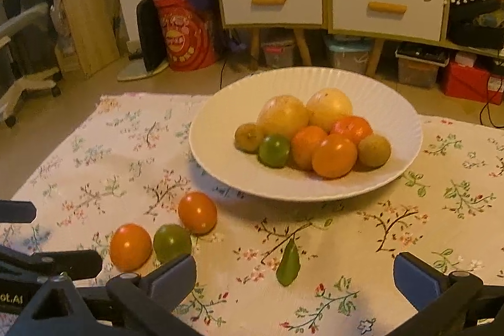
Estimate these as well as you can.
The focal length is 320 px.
width of the green fruit at (274, 148) in scene:
2.6 centimeters
farthest of the white ribbed plate and the green leaf at (286, 273):
the white ribbed plate
